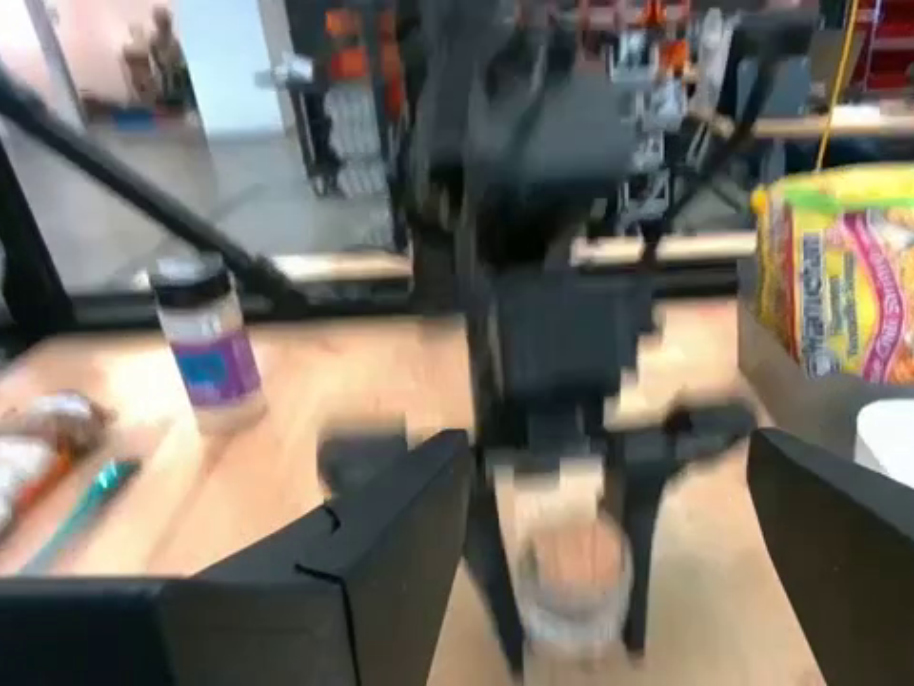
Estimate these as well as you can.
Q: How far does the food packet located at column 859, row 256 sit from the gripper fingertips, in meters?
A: 0.357 m.
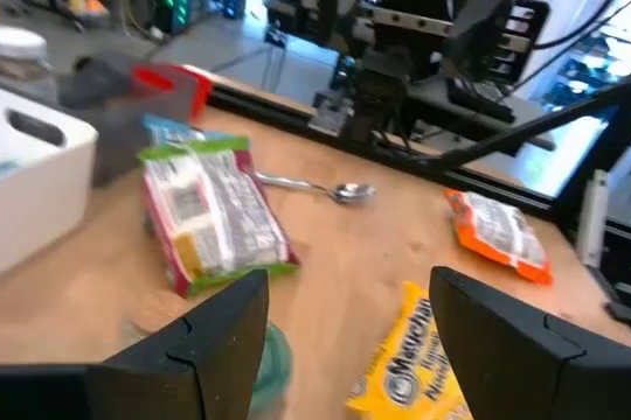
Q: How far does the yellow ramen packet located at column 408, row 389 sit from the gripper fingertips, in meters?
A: 0.160 m.
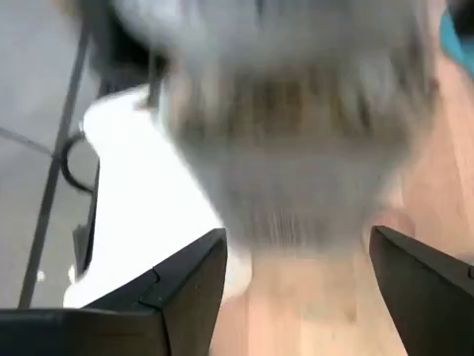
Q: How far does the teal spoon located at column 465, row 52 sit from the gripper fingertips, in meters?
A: 0.297 m.
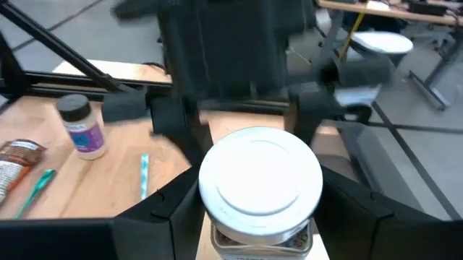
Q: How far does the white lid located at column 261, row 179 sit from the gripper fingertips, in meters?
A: 0.023 m.
